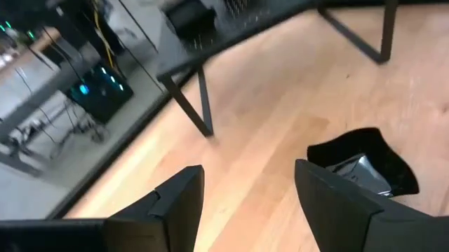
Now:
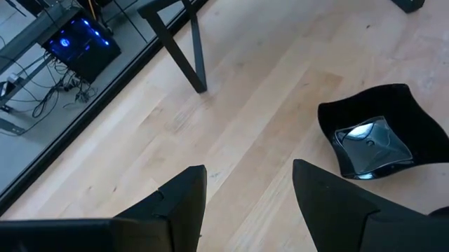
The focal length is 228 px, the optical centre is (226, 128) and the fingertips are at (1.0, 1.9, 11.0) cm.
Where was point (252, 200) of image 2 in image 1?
[257, 233]
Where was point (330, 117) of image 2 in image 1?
[318, 156]
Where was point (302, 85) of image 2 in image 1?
[294, 128]
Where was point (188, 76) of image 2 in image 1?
[195, 122]
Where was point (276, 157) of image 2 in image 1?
[275, 193]
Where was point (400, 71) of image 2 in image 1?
[376, 115]
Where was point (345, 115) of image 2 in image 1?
[331, 154]
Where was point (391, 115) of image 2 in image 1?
[370, 152]
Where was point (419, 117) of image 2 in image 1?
[390, 155]
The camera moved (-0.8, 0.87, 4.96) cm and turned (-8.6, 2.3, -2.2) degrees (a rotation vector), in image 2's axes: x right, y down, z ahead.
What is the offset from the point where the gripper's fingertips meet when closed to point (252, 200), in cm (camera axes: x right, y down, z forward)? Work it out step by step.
Match in image 1: (257, 233)
Lens distortion: small
Corrected for the turn = (257, 233) rotated by (8.6, -2.3, 2.2) degrees = (243, 194)
Parallax in x = 243 - 252 = -9 px, too small to triangulate
Estimated depth: about 25.2 cm
Right of the camera = (x - centre x) * depth / focal length = (252 - 226) * 25.2 / 228 = 2.9 cm
Down from the camera = (y - centre y) * depth / focal length = (200 - 128) * 25.2 / 228 = 8.0 cm
From the fingertips = (right, down, depth) - fingertips = (2.9, 8.0, 25.2) - (1.0, 1.9, 11.0) = (1.9, 6.1, 14.2) cm
Between the fingers? no
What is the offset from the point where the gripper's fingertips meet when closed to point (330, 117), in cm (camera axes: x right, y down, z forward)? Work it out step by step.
Match in image 1: (318, 156)
Lens distortion: small
Corrected for the turn = (318, 156) rotated by (8.6, -2.3, 2.2) degrees = (306, 125)
Parallax in x = 306 - 330 = -24 px
Pixels from centre = 306 - 226 = 80 px
Depth = (focal length * move right - pixels from centre * move ahead) / parallax = (228 * (-0.8) - 80 * 4.96) / (-24) = (-182.4 - 396.8) / (-24) = -579.2 / (-24) = 24.1 cm
Right of the camera = (x - centre x) * depth / focal length = (330 - 226) * 24.1 / 228 = 11.0 cm
Down from the camera = (y - centre y) * depth / focal length = (117 - 128) * 24.1 / 228 = -1.2 cm
From the fingertips = (right, down, depth) - fingertips = (11.0, -1.2, 24.1) - (1.0, 1.9, 11.0) = (10.0, -3.1, 13.1) cm
Between the fingers? no
